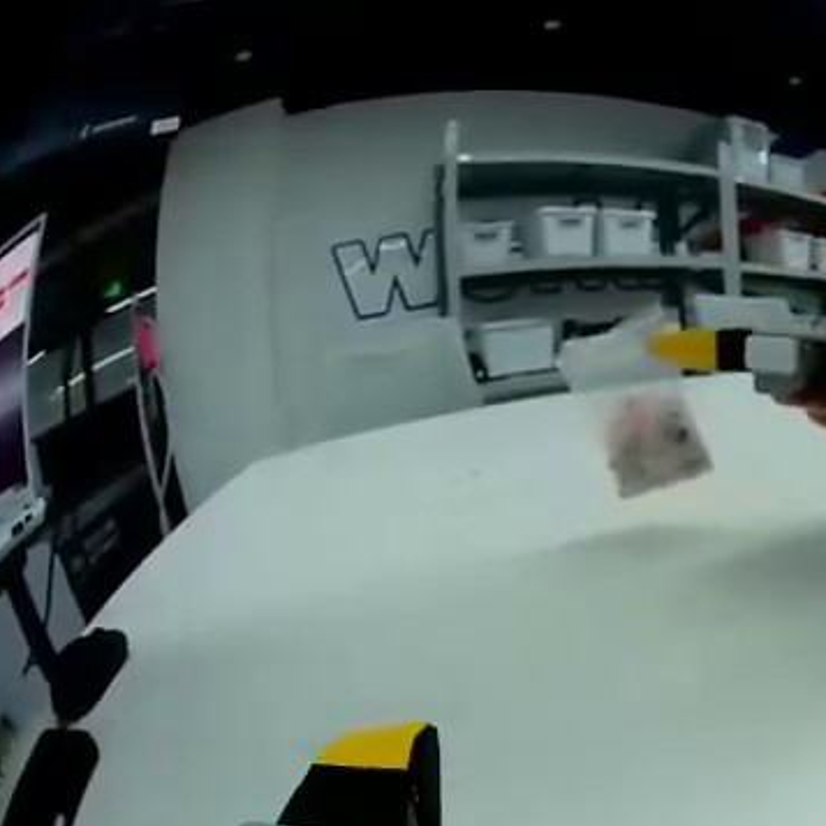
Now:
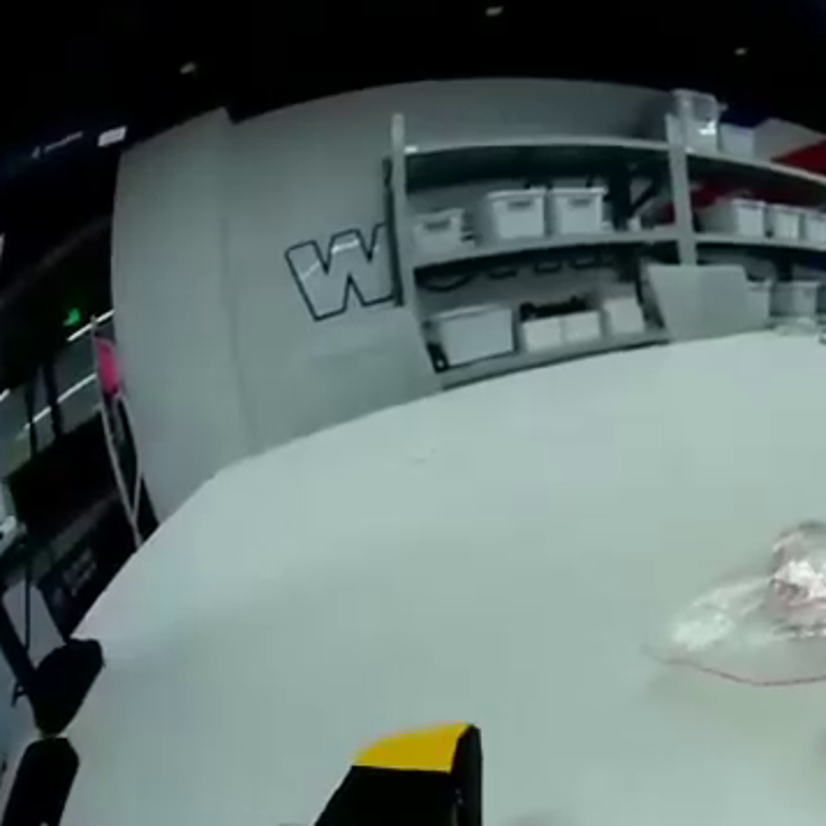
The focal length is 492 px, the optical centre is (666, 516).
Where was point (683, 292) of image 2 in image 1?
[727, 322]
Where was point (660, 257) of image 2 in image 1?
[706, 285]
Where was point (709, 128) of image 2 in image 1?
[759, 157]
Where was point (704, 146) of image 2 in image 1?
[754, 176]
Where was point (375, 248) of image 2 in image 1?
[423, 253]
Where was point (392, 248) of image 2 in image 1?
[439, 255]
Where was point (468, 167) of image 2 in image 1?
[520, 180]
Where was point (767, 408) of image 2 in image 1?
[806, 452]
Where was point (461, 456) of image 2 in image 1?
[499, 477]
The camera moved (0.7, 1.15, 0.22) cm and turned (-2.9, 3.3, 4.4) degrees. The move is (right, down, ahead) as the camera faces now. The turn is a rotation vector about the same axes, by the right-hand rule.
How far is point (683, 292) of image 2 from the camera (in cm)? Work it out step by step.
Match in image 1: (727, 322)
Lens distortion: too large to triangulate
Depth by eye ≈ 146.8 cm
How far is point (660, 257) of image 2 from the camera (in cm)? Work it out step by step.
Match in image 1: (706, 285)
Lens distortion: too large to triangulate
Depth by eye ≈ 289.1 cm
